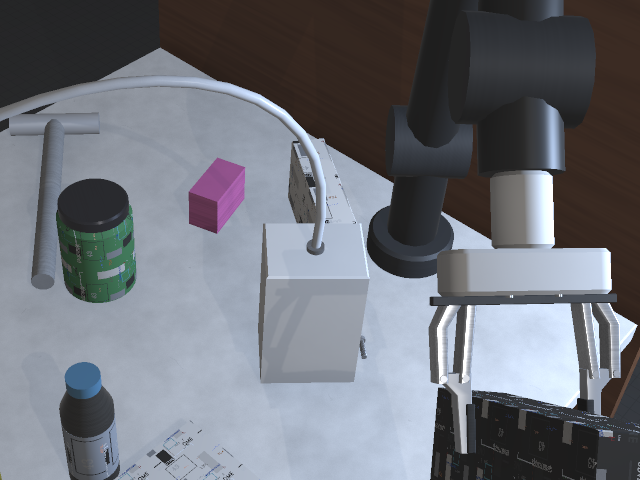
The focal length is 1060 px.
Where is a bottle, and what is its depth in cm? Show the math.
Position in the image: (89, 425)
Edge pixels: (61, 424), (114, 419)
Span in the image = √((114 − 61)² + (424 − 419)²) = 53 px
Actual span ≈ 4.5 cm
Depth = focal length × actual span / span in the image = 1060 × 4.5 / 53 = 90.0 cm
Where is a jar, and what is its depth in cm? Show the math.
Position in the image: (96, 240)
Edge pixels: (91, 178), (100, 302)
Span in the image = √((100 − 91)² + (302 − 178)²) = 124 px
Actual span ≈ 13.4 cm
Depth = focal length × actual span / span in the image = 1060 × 13.4 / 124 = 114.5 cm
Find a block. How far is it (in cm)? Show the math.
Position in the image: (216, 195)
Edge pixels: (194, 224), (239, 165)
Span in the image = √((239 − 194)² + (224 − 165)²) = 74 px
Actual span ≈ 8.8 cm
Depth = focal length × actual span / span in the image = 1060 × 8.8 / 74 = 126.1 cm
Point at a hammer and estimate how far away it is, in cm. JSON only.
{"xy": [50, 180], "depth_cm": 125.0}
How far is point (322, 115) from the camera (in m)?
1.37
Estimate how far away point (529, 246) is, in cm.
68.9
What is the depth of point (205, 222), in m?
1.24
